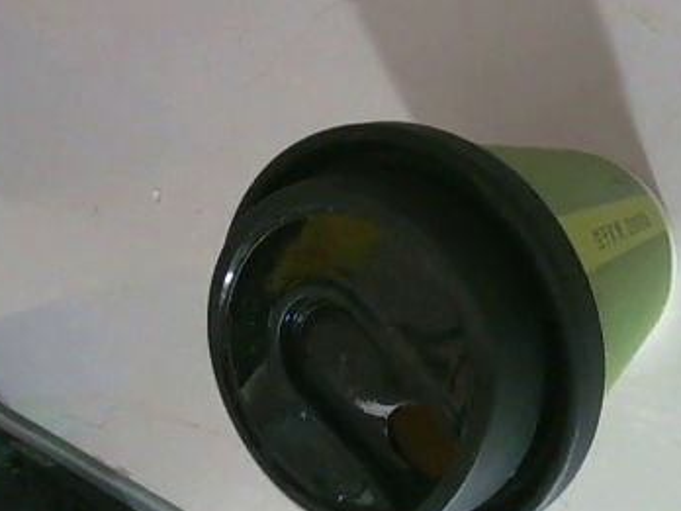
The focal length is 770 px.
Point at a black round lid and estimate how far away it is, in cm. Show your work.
Pixel: (382, 349)
Endpoints: (255, 186), (514, 502)
Apparent size = √((514 - 255)² + (502 - 186)²) = 409 px
Actual size ≈ 8.2 cm
Distance from the camera = focal length · actual size / apparent size = 770 · 8.2 / 409 = 15.4 cm
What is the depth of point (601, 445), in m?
0.253
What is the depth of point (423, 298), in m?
0.131
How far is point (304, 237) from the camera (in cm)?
14.6
